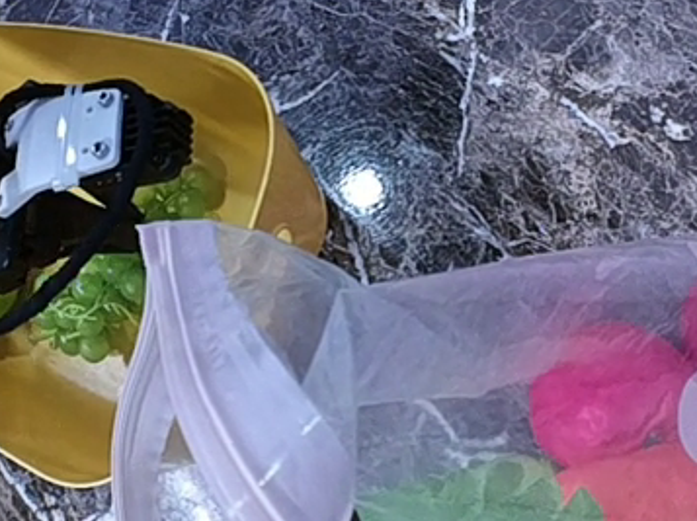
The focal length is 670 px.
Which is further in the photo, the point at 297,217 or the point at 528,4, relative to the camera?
the point at 528,4

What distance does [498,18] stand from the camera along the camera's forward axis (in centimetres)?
38.7

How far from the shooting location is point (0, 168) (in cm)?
28.1

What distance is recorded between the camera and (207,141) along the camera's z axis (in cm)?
38.4

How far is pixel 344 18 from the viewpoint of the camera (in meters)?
0.421

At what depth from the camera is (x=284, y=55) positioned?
0.426 m

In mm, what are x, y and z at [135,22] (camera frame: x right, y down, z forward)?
(-166, -184, 479)

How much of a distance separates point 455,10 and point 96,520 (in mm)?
389

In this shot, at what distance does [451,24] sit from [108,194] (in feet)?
0.786

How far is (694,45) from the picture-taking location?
0.344 metres

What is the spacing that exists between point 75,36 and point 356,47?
17.6cm

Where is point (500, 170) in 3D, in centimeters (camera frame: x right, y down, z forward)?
(8.4, -4.9, 36.1)

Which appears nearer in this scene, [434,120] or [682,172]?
[682,172]

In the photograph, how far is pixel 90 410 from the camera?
1.228ft

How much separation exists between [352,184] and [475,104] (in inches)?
3.37

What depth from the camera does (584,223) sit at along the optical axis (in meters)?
0.339

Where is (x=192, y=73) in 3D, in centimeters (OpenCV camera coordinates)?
(-7.8, -9.3, 32.0)

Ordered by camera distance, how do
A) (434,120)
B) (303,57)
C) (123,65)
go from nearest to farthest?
1. (123,65)
2. (434,120)
3. (303,57)

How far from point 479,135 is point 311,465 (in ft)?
1.015

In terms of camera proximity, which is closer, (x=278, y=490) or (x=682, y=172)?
(x=278, y=490)

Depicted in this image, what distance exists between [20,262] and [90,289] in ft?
0.282

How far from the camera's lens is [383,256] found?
1.206 feet

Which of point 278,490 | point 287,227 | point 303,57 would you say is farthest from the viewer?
point 303,57
